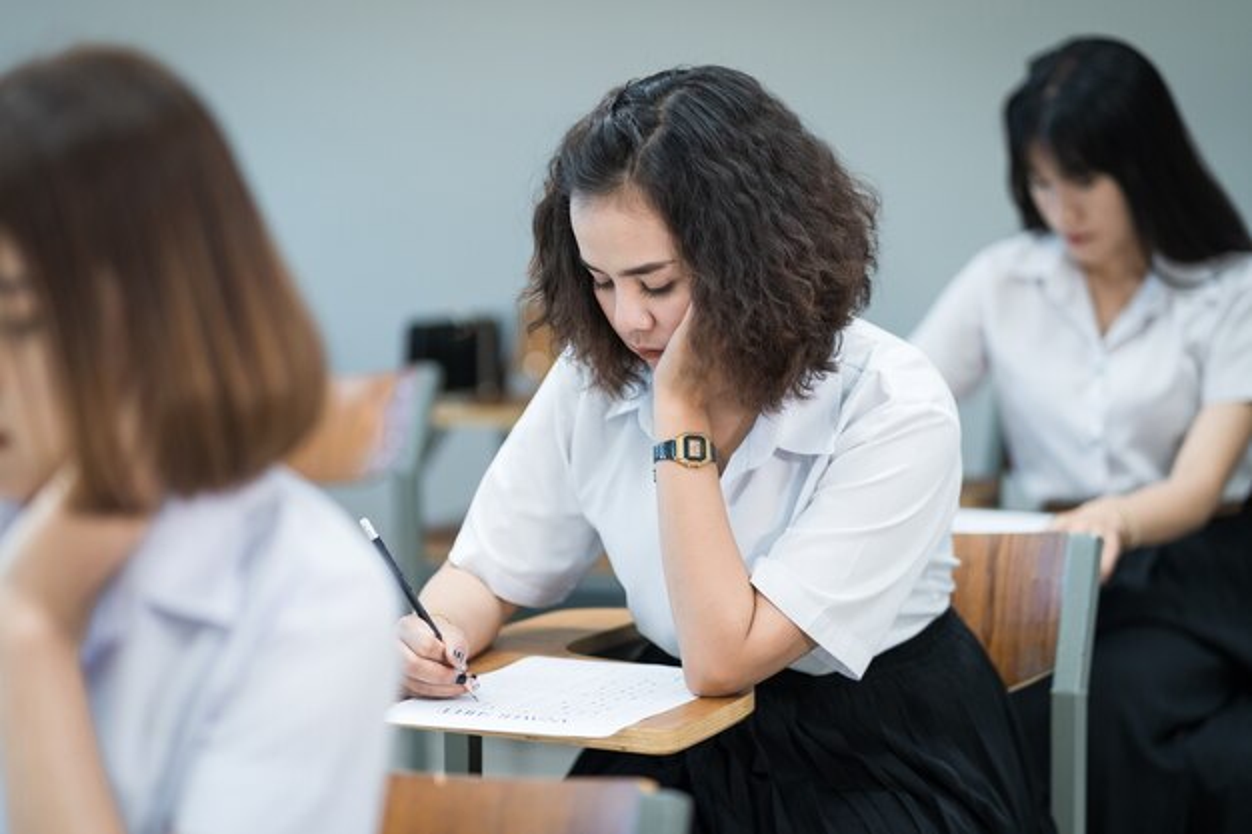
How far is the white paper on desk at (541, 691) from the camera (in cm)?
255.8
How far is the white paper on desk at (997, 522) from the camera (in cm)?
306.6
